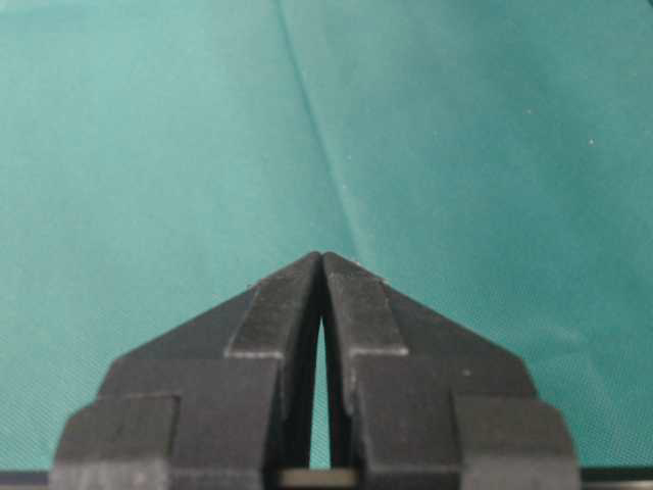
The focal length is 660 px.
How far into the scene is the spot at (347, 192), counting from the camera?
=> 30.2 cm or so.
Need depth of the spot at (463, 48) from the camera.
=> 35.5 cm or so.
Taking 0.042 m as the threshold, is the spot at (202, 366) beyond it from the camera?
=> Yes.
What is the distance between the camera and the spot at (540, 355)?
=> Approximately 26.9 cm.
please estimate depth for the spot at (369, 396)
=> About 8.4 cm.
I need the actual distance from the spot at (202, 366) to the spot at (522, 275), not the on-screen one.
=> Roughly 22.4 cm in a straight line.
